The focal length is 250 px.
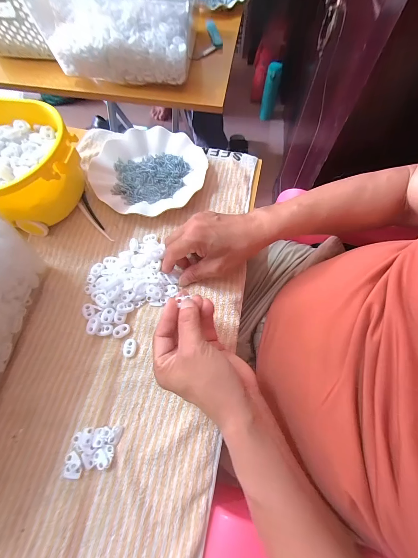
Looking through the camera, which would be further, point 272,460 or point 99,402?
point 99,402

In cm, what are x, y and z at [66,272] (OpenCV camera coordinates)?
(-20.6, -1.0, 35.7)

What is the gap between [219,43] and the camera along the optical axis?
59.4 cm

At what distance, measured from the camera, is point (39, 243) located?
37.4 centimetres

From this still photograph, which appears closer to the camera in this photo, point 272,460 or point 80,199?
point 272,460

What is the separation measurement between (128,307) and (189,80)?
51.5cm

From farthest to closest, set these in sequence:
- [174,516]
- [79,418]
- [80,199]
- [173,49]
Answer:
[173,49]
[80,199]
[79,418]
[174,516]

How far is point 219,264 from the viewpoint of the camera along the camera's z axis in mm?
308

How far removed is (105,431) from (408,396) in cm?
29.3

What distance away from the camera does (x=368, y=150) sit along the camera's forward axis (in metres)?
0.48

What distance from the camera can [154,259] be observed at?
13.84 inches

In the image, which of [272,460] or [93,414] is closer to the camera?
[272,460]

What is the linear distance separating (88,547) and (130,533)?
4.1 centimetres

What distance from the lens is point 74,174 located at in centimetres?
34.6

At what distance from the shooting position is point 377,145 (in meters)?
0.47

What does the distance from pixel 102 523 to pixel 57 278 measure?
0.952 feet

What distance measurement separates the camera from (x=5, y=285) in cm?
28.1

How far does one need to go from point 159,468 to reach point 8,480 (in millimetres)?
163

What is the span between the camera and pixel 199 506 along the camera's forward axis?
255 millimetres

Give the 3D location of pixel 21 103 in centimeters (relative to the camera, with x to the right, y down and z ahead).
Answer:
(-26.1, -24.4, 34.3)

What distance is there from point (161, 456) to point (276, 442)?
0.13 metres

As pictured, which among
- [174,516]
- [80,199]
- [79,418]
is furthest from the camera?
[80,199]

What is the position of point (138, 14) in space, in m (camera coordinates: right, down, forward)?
(-0.127, -0.475, 0.445)
